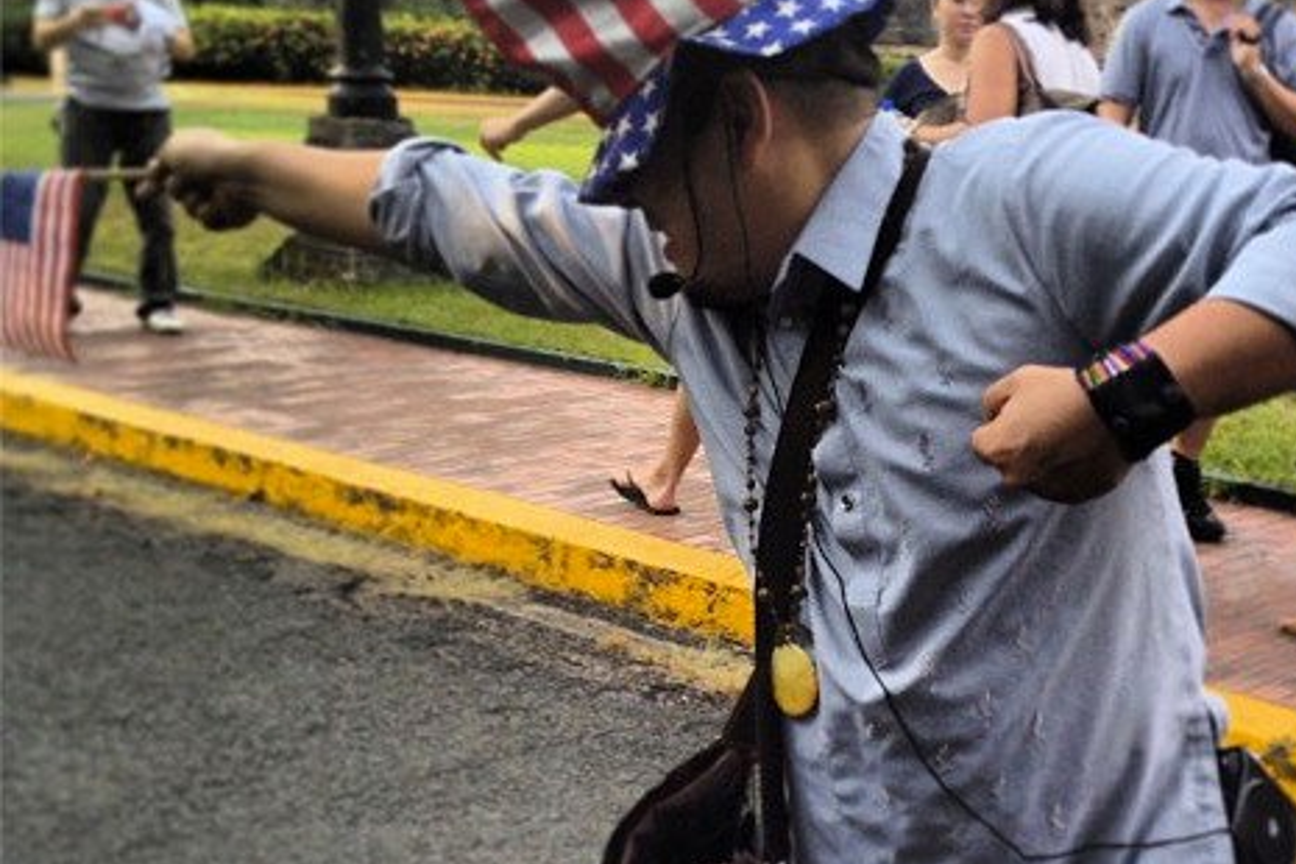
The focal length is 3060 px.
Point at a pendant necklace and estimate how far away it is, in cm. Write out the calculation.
Position in the image: (795, 589)
Endpoints: (784, 712), (845, 299)
Size in the image = sqrt((845 - 784)^2 + (712 - 299)^2) = 417 px
Actual size: about 31.9 cm
Depth = focal length * actual size / size in the image = 3060 * 31.9 / 417 = 234.1 cm
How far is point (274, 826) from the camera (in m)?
3.574
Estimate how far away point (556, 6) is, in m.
2.184
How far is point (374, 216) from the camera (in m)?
2.439
